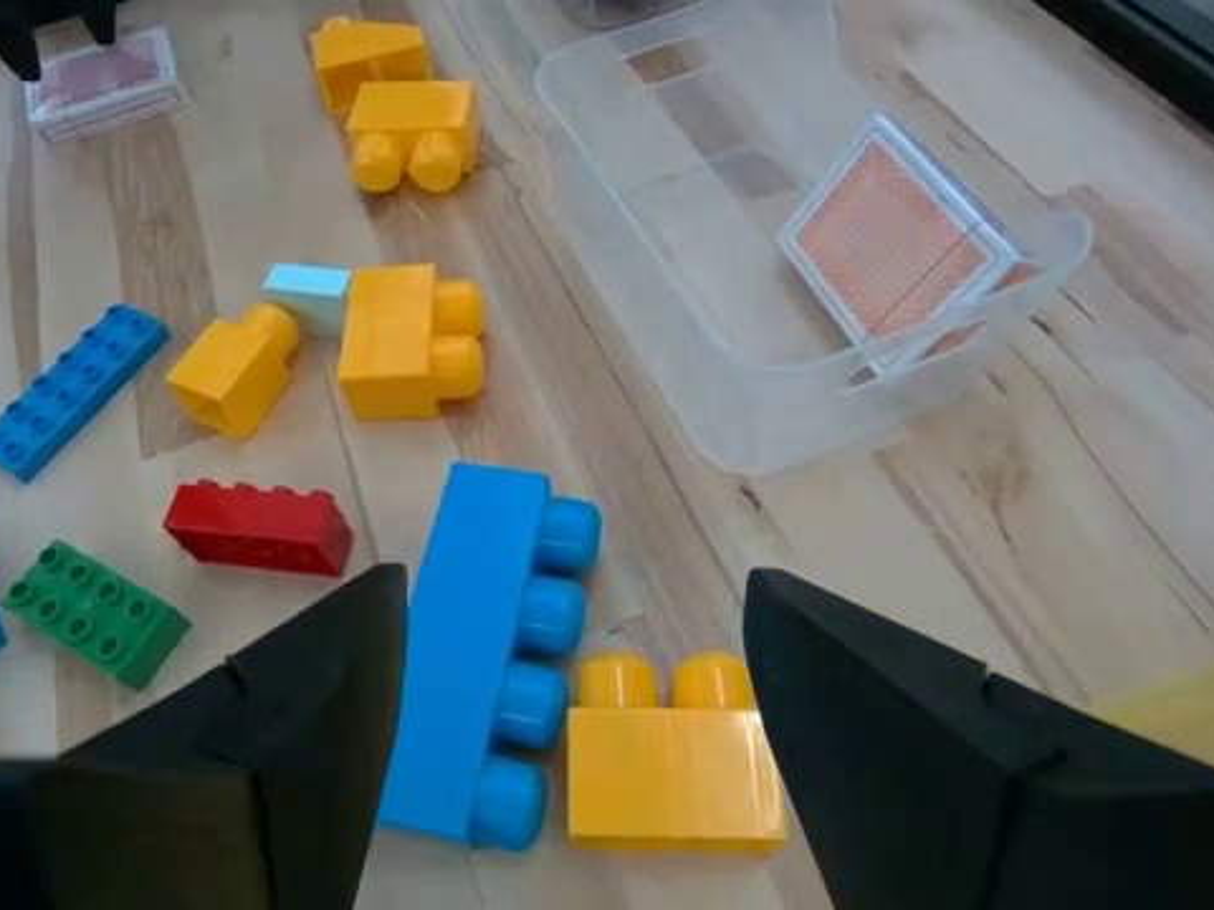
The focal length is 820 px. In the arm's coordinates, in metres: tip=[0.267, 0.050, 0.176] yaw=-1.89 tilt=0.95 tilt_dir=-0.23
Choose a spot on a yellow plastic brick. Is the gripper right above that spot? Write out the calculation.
Yellow plastic brick: at (671, 767)
Where the gripper would land: (601, 819)
Error right in the image ~ 0.022 m
Error up in the image ~ 0.014 m
Image right, in the arm's axes = (cos(yaw), sin(yaw)) = (cos(-1.89), sin(-1.89)) = (-0.314, -0.949)
Image up, in the arm's axes = (-sin(yaw), cos(yaw)) = (0.949, -0.314)
Move = error right * image right + error up * image up = 0.022 * (-0.314, -0.949) + 0.014 * (0.949, -0.314) = (0.006, -0.025) m
New position = tip + move = (0.267, 0.050) + (0.006, -0.025) = (0.273, 0.025) m
Length of the move = sqrt(0.006**2 + (-0.025)**2) = 0.026 m
Lined up (within 0.02 m)? 0.026 >= 0.02, so no
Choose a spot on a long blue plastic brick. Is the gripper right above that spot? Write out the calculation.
Long blue plastic brick: at (54, 408)
Where the gripper would land: (601, 819)
Error right in the image ~ -0.237 m
Error up in the image ~ 0.181 m
Image right, in the arm's axes = (cos(yaw), sin(yaw)) = (cos(-1.89), sin(-1.89)) = (-0.314, -0.949)
Image up, in the arm's axes = (-sin(yaw), cos(yaw)) = (0.949, -0.314)
Move = error right * image right + error up * image up = -0.237 * (-0.314, -0.949) + 0.181 * (0.949, -0.314) = (0.246, 0.168) m
New position = tip + move = (0.267, 0.050) + (0.246, 0.168) = (0.513, 0.218) m
Length of the move = sqrt(0.246**2 + 0.168**2) = 0.298 m
Lined up (within 0.02 m)? 0.298 >= 0.02, so no
